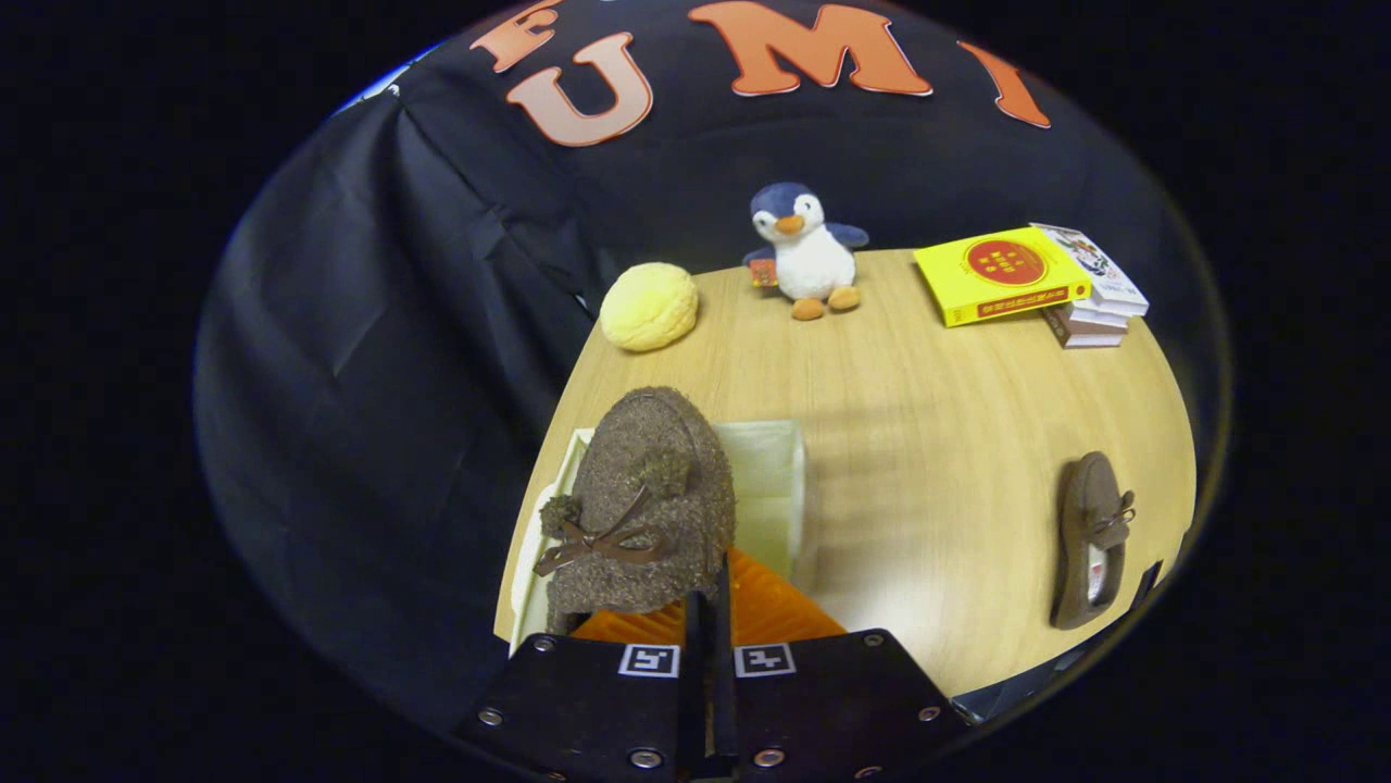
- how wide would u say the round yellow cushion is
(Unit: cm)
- Close to 14.7 centimeters.
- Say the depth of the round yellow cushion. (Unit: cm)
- 49.3 centimeters from the camera.
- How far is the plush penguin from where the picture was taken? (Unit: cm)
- 41.9 centimeters from the camera.
